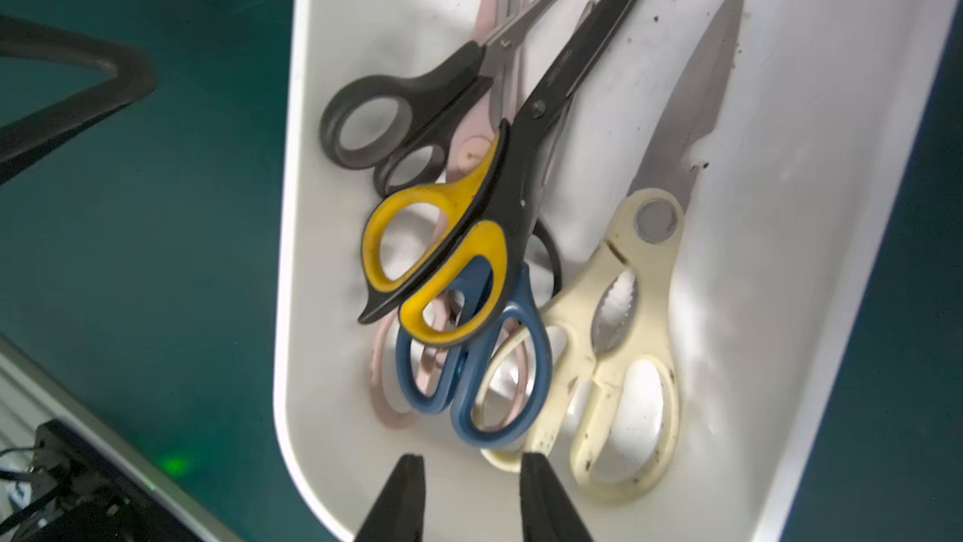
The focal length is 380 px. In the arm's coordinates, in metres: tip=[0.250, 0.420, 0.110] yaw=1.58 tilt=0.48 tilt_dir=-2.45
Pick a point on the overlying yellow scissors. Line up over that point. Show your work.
Overlying yellow scissors: at (639, 248)
Going straight down, the gripper lands at: (512, 369)
Offset right in the image ≈ 0.048 m
Offset up in the image ≈ 0.054 m
Image right, in the arm's axes = (cos(yaw), sin(yaw)) = (cos(1.58), sin(1.58)) = (-0.009, 1.000)
Image up, in the arm's axes = (-sin(yaw), cos(yaw)) = (-1.000, -0.009)
Move = offset right × image right + offset up × image up = 0.048 × (-0.009, 1.000) + 0.054 × (-1.000, -0.009) = (-0.054, 0.048) m
Target = tip + move = (0.250, 0.420) + (-0.054, 0.048) = (0.196, 0.468) m
Length of the move = √((-0.054)² + 0.048²) = 0.072 m
Lined up before the move (within 0.02 m)? 0.072 ≥ 0.02, so no
